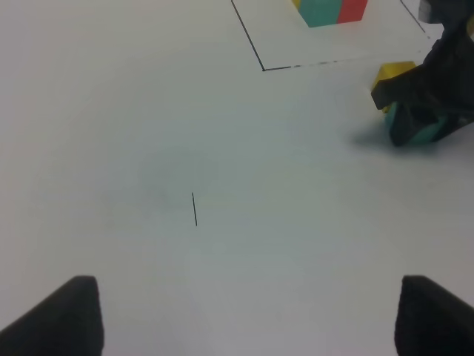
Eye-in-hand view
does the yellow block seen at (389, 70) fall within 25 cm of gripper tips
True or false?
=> false
